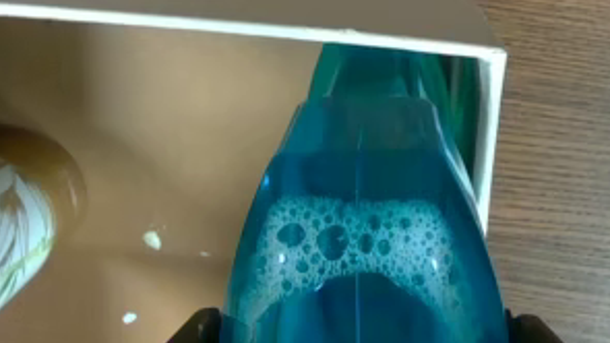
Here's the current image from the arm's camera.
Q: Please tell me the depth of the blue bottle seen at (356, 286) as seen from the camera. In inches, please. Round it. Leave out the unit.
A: 3
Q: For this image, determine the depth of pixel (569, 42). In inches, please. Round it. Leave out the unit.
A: 9
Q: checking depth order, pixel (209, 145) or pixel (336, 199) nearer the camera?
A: pixel (336, 199)
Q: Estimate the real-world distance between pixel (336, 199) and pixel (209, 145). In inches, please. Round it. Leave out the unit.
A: 7
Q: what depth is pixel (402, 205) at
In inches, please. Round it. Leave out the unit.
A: 3
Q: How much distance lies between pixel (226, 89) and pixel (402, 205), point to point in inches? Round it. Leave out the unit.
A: 7
